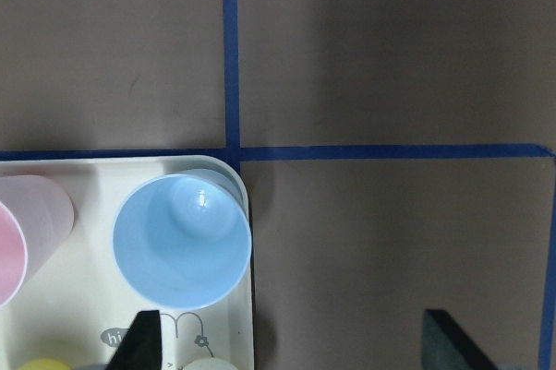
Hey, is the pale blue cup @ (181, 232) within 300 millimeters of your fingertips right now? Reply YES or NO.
YES
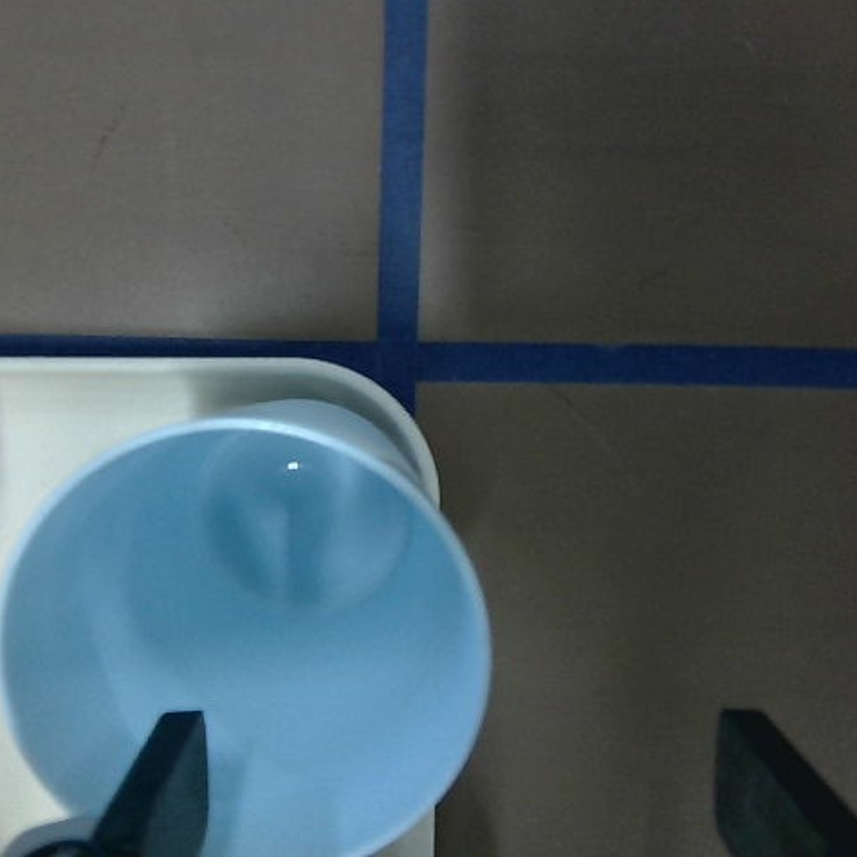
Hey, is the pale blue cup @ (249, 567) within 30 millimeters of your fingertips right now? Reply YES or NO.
NO
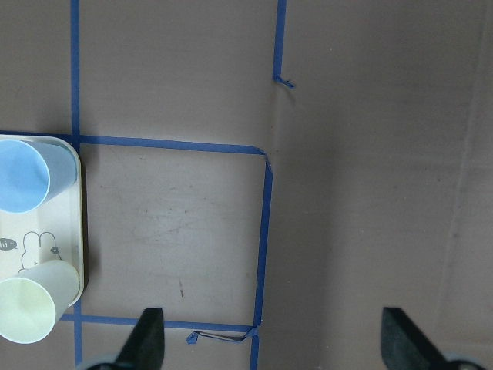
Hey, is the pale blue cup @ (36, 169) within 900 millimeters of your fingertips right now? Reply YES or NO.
YES
